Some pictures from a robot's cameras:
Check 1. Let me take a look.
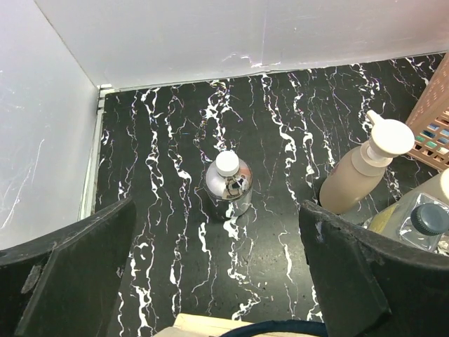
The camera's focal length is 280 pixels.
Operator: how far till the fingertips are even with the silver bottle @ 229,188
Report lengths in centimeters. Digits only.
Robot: 15.5
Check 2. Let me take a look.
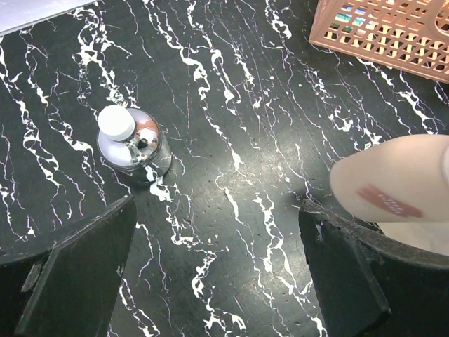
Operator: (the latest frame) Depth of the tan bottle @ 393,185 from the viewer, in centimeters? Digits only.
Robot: 23.0
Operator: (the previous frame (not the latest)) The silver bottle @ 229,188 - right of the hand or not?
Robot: Yes.
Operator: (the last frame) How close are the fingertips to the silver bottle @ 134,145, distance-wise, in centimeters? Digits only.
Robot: 17.5
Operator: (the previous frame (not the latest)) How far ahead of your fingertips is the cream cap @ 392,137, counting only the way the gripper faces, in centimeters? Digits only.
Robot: 15.4
